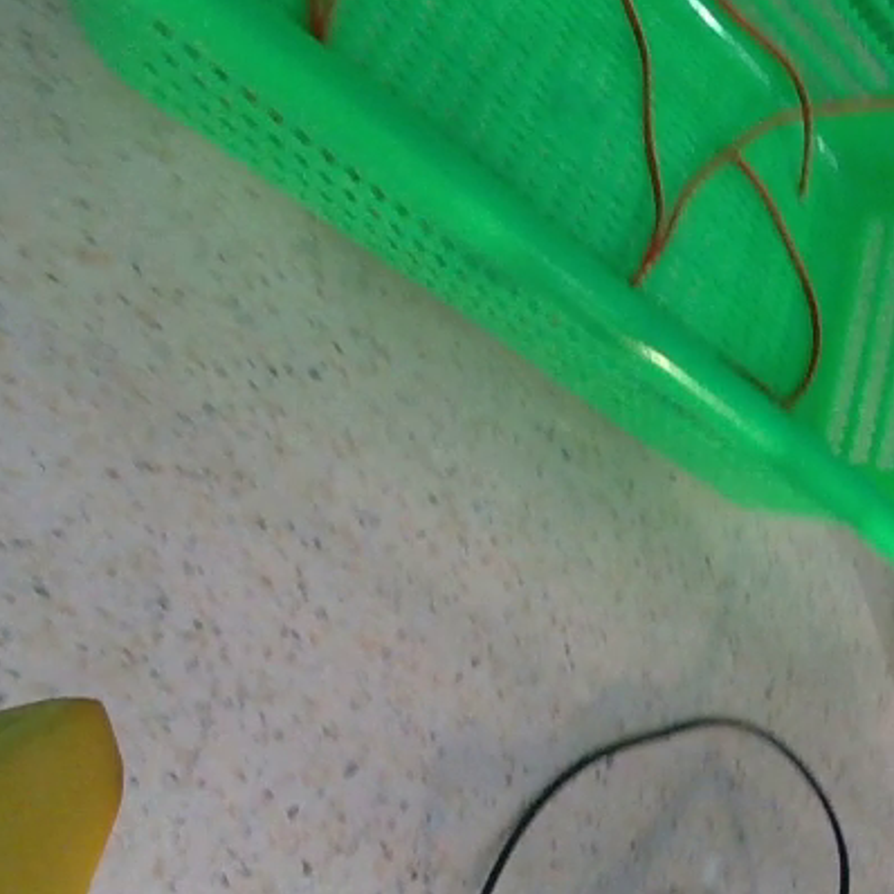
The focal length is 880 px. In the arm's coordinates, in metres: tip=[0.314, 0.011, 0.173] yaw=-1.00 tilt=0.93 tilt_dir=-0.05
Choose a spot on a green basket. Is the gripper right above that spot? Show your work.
Green basket: pixel (461, 122)
Going straight down, the gripper lands at: (155, 685)
Offset right in the picture ≈ 0.078 m
Offset up in the picture ≈ 0.182 m
Picture right, in the arm's axes = (cos(yaw), sin(yaw)) = (cos(-1.00), sin(-1.00)) = (0.540, -0.841)
Picture up, in the arm's axes = (-sin(yaw), cos(yaw)) = (0.841, 0.540)
Move = offset right × picture right + offset up × picture up = 0.078 × (0.540, -0.841) + 0.182 × (0.841, 0.540) = (0.195, 0.033) m
Goal = tip + move = (0.314, 0.011) + (0.195, 0.033) = (0.509, 0.044) m
Length of the move = √(0.195² + 0.033²) = 0.198 m
Lined up (within 0.02 m)? 0.198 ≥ 0.02, so no
